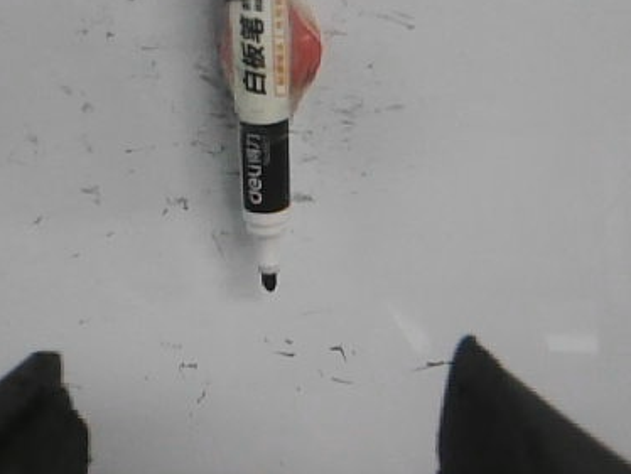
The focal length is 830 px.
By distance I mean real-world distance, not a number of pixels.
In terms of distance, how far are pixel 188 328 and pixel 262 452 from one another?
0.062 m

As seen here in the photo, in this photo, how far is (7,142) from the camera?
0.255 m

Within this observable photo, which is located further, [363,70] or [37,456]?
[363,70]

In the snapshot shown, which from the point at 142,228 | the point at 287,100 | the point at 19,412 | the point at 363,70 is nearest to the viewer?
the point at 19,412

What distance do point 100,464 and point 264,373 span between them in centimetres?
7.6

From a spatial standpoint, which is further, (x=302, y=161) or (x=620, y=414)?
(x=620, y=414)

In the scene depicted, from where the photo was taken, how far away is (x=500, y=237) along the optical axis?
0.916 ft

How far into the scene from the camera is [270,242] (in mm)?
252

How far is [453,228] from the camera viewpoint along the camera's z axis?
0.909ft

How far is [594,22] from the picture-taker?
0.813 ft

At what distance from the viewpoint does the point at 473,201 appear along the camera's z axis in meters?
0.273

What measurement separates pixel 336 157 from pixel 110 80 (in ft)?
0.243

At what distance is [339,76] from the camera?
9.89 inches

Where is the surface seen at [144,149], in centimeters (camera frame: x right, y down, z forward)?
(-5.4, -2.8, 25.9)

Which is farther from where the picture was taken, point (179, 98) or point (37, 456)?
point (179, 98)

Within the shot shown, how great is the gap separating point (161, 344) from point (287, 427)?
59 millimetres

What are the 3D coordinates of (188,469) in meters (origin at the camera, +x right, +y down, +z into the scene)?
(-0.049, 0.090, 0.320)

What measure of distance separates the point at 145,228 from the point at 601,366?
0.169 metres

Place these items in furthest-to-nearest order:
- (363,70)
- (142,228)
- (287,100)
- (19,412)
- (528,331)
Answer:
(528,331) → (142,228) → (363,70) → (287,100) → (19,412)

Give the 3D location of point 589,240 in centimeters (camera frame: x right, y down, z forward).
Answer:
(9.1, 0.1, 28.1)

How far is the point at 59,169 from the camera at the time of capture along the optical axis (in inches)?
10.25

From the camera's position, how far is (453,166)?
266mm

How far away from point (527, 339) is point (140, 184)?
0.477ft
